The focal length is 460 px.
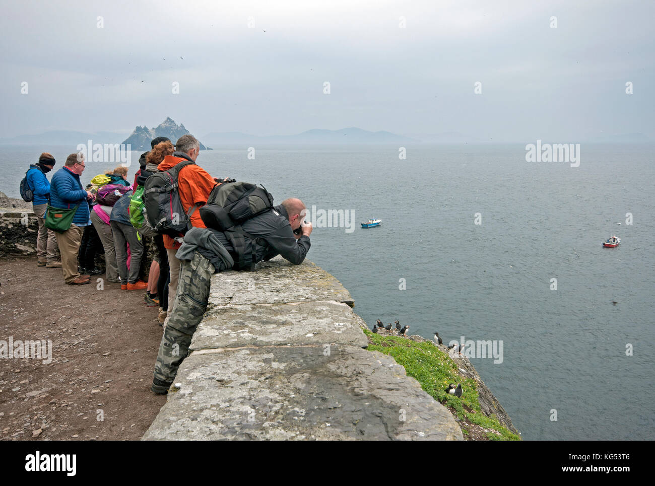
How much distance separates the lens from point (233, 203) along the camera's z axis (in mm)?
4613

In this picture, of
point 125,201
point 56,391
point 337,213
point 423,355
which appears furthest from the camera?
point 337,213

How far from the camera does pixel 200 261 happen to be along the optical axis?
4.57 m

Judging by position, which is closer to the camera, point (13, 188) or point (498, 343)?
point (498, 343)

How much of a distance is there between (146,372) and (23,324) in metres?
2.91

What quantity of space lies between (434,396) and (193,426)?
601cm

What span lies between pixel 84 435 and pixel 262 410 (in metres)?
2.65

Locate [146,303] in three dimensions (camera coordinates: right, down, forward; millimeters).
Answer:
(-2994, 999, 7602)

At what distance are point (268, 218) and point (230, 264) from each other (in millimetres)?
634

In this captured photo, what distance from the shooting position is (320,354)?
3254 millimetres

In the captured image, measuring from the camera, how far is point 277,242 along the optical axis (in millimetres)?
4781

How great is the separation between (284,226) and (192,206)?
1628 millimetres

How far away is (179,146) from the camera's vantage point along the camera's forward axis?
603 centimetres

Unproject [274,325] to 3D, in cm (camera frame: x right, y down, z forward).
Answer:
(-43, 68, 377)

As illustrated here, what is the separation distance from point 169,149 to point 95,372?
10.2 feet

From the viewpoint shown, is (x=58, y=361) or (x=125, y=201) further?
(x=125, y=201)

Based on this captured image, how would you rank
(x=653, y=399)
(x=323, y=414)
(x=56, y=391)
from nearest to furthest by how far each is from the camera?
(x=323, y=414) < (x=56, y=391) < (x=653, y=399)

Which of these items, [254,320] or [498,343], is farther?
[498,343]

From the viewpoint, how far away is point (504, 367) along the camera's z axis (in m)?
36.7

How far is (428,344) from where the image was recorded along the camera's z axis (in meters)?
13.7

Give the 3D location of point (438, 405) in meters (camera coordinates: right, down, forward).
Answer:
(0.66, 0.97, 2.75)

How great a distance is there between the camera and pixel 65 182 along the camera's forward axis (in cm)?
839

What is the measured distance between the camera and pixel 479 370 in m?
35.9
